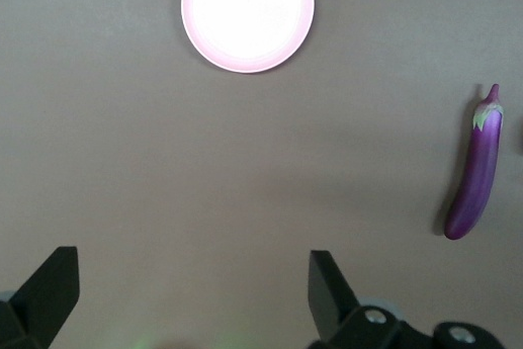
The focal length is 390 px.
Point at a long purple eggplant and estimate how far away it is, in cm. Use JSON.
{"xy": [474, 188], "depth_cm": 60.0}
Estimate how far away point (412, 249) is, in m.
0.658
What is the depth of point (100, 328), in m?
0.715
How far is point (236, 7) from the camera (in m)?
0.602
